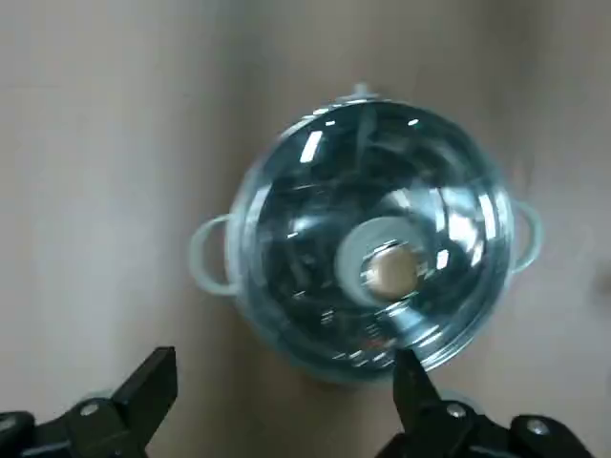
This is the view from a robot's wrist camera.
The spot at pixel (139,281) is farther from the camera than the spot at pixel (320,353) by 3.9 inches.
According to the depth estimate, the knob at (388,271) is 9.6 inches from the camera.
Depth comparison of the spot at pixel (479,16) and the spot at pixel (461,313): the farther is the spot at pixel (479,16).
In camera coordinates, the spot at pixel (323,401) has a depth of 18.6 inches.
